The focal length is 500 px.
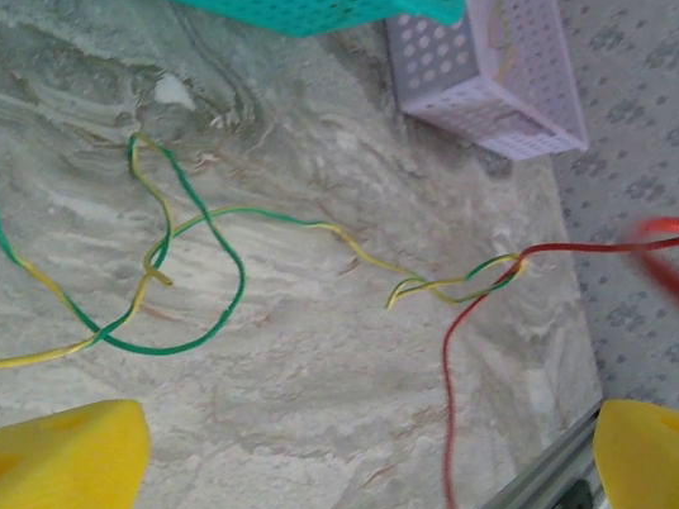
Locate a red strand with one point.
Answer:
(447, 369)

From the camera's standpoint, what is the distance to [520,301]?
0.52m

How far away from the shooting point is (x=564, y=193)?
75.2 cm

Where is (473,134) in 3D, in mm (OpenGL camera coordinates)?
(130, 116, -474)

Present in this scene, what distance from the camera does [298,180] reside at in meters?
0.31

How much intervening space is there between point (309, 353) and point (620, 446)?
0.21 m

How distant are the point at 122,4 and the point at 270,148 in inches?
4.08

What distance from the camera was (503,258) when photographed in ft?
1.64

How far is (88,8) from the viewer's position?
230 millimetres

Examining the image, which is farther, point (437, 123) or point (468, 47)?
point (437, 123)

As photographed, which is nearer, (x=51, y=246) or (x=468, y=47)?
(x=51, y=246)

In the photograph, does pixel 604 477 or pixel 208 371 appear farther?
pixel 208 371

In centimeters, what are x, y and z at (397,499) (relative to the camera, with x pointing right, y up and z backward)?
(3.7, -15.6, -31.7)

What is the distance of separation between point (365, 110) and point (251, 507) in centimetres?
27.5

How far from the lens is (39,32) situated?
21.2cm

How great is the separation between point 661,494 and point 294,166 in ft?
0.87

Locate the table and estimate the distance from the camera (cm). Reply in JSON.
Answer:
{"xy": [333, 445], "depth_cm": 28.8}

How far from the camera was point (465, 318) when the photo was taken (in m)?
0.42

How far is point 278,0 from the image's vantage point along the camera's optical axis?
260mm
